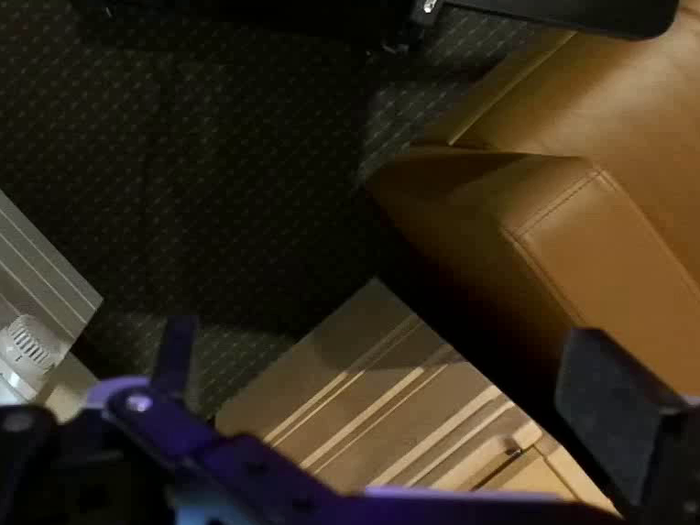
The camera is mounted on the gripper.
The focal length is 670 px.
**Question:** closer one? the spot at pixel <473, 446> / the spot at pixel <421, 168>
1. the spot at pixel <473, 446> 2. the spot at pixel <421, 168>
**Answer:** 1.

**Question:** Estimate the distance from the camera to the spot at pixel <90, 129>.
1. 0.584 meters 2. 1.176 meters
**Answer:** 2.

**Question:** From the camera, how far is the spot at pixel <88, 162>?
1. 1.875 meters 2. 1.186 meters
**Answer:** 2.

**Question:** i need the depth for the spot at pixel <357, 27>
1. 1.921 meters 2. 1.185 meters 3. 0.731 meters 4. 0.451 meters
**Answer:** 2.

